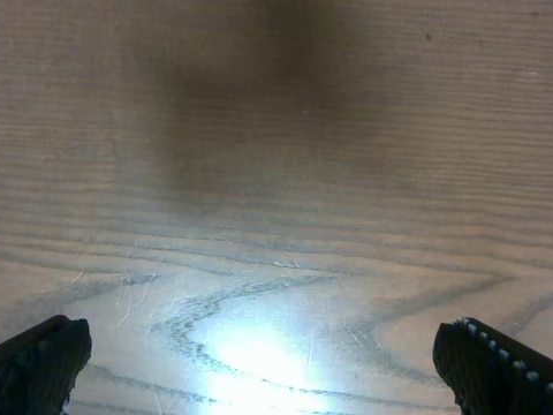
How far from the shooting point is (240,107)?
22.3 centimetres

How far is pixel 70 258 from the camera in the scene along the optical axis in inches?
8.64

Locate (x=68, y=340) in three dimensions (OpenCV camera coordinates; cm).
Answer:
(-5.0, 3.2, 8.8)

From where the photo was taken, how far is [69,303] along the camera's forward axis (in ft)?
0.726

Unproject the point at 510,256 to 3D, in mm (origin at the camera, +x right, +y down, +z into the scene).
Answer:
(151, 32, 245)

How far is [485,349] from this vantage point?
0.262 ft

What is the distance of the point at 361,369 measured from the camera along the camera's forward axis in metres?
0.241

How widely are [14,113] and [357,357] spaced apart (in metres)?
0.256

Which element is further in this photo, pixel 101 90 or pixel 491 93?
pixel 491 93

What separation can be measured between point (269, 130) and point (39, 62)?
0.139m

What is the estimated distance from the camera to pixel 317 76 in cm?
22.6

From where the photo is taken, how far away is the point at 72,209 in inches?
8.58

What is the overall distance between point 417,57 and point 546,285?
6.71 inches

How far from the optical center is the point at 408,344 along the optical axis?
242 mm

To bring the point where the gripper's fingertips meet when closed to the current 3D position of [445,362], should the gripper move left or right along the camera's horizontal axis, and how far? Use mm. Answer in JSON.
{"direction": "right", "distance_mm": 47}

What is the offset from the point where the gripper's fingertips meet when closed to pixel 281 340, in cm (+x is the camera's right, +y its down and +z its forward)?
(0.7, 5.0, 14.0)

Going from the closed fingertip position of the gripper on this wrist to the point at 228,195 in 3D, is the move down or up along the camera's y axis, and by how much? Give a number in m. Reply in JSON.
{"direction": "up", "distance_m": 0.041}

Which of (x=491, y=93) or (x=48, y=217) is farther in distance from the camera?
(x=491, y=93)

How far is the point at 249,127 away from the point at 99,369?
0.174m

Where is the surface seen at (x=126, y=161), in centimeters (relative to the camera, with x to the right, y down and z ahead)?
(-8.9, -2.7, 21.9)

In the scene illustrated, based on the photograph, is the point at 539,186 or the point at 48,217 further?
the point at 539,186

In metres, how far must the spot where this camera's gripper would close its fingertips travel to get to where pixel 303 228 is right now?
0.139

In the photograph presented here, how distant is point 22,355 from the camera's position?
0.071 metres

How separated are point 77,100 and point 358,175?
173 millimetres

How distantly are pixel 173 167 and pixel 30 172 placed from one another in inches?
3.29
